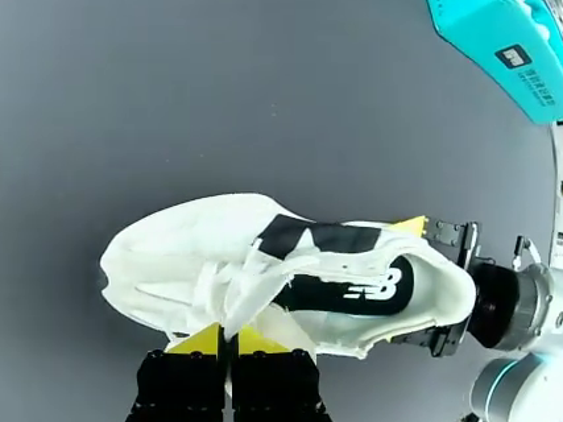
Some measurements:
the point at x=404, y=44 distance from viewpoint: 28 centimetres
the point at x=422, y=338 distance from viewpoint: 23 centimetres
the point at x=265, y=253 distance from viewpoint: 17 centimetres
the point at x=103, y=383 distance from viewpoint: 21 centimetres
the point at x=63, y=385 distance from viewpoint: 19 centimetres
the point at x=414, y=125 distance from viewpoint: 29 centimetres
